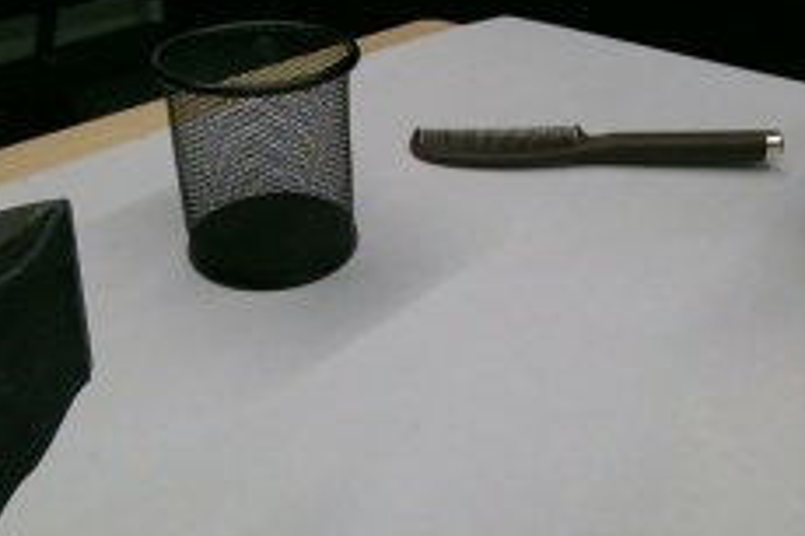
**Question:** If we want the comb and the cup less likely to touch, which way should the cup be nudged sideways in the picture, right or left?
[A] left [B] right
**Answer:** A

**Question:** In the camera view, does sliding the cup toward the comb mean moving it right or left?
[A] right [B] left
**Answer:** A

